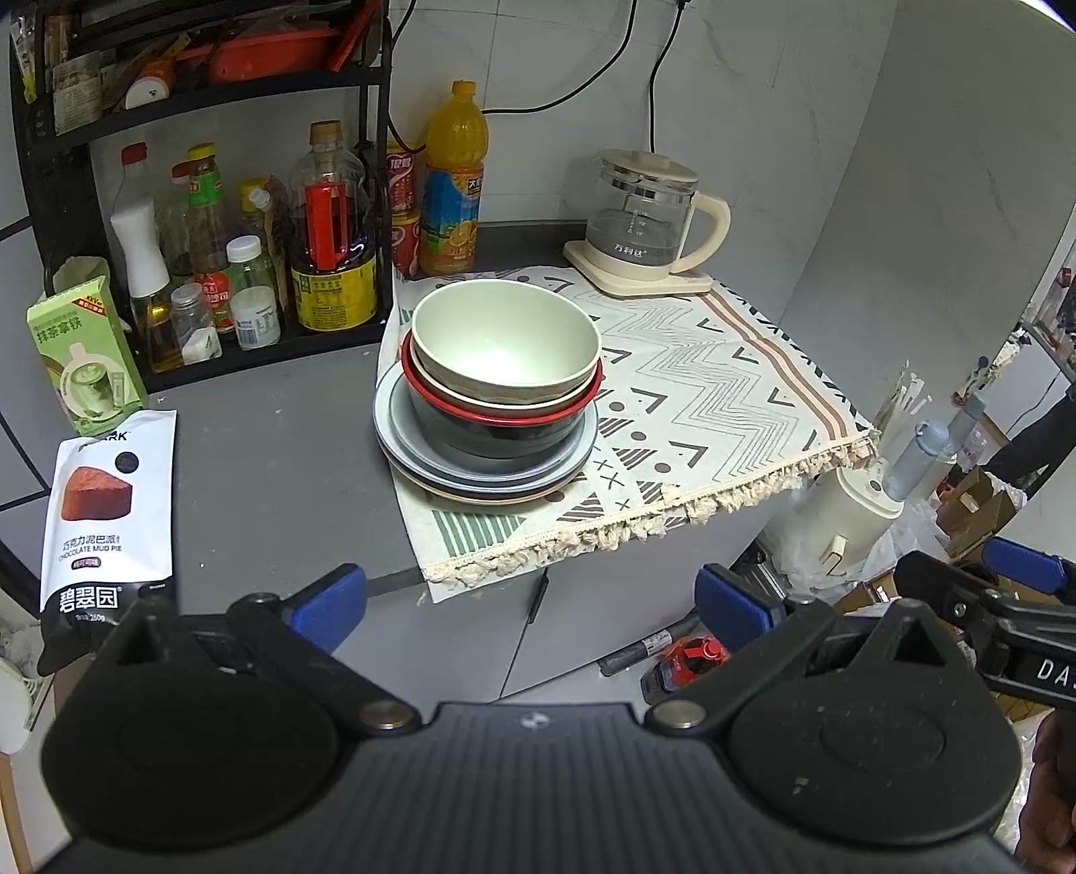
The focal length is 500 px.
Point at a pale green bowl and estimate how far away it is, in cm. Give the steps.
Position in the image: (506, 335)
Opposite edges: (413, 336), (600, 348)
Apparent size = sqrt((600 - 413)^2 + (348 - 336)^2) = 187 px
True size: about 15.0 cm
Distance = focal length * true size / apparent size = 500 * 15.0 / 187 = 40.1 cm
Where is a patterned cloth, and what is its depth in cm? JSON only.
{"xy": [706, 375], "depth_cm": 60.1}
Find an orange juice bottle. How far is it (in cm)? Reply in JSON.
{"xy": [454, 180], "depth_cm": 56.7}
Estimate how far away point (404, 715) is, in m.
0.060
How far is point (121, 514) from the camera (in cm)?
31.3
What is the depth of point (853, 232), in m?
0.994
